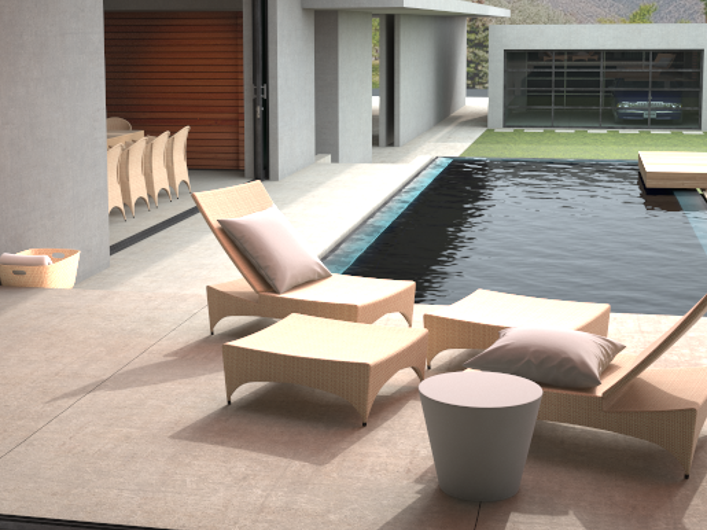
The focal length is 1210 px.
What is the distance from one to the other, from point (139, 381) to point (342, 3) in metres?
11.9

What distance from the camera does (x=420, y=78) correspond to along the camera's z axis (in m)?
30.5

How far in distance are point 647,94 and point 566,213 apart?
64.2 feet

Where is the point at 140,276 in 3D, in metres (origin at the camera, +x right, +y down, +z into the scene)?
(-1.80, 0.10, 10.20)

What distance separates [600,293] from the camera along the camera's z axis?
964cm

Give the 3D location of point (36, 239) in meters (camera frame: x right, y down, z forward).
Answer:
(-2.41, -0.19, 9.12)

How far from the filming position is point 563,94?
106 ft

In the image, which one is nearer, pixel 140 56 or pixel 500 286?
pixel 500 286

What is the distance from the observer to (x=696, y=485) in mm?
4858

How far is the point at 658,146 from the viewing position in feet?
90.8

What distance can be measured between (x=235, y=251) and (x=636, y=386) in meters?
2.55

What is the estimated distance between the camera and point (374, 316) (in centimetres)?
676

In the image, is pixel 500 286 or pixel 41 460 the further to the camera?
pixel 500 286

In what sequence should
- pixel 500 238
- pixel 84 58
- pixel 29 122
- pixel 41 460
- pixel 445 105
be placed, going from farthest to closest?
1. pixel 445 105
2. pixel 500 238
3. pixel 84 58
4. pixel 29 122
5. pixel 41 460

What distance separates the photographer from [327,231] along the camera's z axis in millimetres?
12430

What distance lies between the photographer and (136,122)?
21.4m

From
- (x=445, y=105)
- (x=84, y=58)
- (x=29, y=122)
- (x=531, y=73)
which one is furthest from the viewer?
(x=445, y=105)

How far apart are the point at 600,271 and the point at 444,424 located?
6.15 m

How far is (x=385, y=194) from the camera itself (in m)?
15.1

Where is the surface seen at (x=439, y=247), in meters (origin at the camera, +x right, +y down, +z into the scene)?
(0.82, -0.17, 11.56)

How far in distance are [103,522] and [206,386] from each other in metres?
1.69

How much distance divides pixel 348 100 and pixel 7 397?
1569 cm

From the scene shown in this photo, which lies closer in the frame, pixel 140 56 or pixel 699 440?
pixel 699 440
